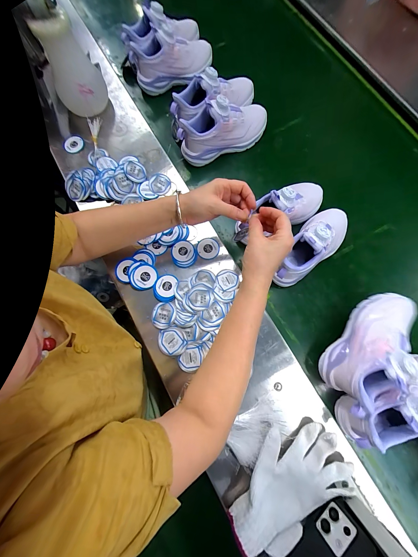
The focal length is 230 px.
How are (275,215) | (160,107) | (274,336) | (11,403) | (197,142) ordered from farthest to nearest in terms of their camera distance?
(160,107)
(197,142)
(274,336)
(275,215)
(11,403)

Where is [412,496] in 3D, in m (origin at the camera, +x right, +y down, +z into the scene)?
(0.362, 0.387, 0.406)

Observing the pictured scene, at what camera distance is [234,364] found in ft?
1.01

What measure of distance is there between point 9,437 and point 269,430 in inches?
13.92

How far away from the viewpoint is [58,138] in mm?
531

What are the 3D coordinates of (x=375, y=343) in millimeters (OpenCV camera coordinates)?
(275, 107, 375)

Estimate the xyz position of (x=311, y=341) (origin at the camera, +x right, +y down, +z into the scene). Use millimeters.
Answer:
(206, 126, 460)

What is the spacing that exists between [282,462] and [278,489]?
3.6 centimetres

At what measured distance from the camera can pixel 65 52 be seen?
1.441ft

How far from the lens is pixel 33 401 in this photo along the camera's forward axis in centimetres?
20.0

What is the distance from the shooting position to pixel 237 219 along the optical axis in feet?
1.24

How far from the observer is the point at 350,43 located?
0.57 meters

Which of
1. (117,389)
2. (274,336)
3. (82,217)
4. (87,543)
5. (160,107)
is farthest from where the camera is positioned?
(160,107)

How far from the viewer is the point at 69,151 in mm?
523

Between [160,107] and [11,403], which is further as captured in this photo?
[160,107]

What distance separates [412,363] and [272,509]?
307mm

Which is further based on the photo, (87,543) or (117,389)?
(117,389)

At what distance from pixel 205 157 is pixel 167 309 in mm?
353

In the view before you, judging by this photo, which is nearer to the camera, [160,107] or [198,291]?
[198,291]

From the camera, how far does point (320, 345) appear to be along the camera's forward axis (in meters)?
0.46

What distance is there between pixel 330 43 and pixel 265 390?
2.778ft

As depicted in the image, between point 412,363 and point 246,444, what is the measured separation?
0.935 ft

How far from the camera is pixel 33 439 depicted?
17.2 centimetres
